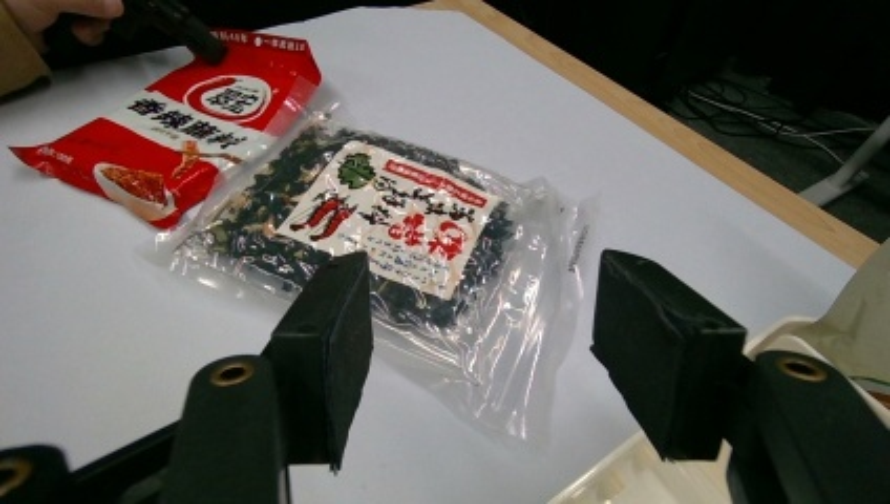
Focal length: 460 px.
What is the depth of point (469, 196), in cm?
32.7
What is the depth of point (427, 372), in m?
0.259
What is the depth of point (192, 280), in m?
0.293
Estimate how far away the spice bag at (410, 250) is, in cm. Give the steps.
Real size ≈ 23.6 cm
Endpoints: (251, 173), (552, 320)
Apparent size = √((552 - 251)² + (320 - 173)²) = 335 px
Depth = focal length × real size / apparent size = 460 × 23.6 / 335 = 32.4 cm
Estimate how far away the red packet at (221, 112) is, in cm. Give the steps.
Real size ≈ 21.7 cm
Endpoints: (85, 190), (314, 60)
Apparent size = √((314 - 85)² + (190 - 60)²) = 263 px
Depth = focal length × real size / apparent size = 460 × 21.7 / 263 = 38.0 cm
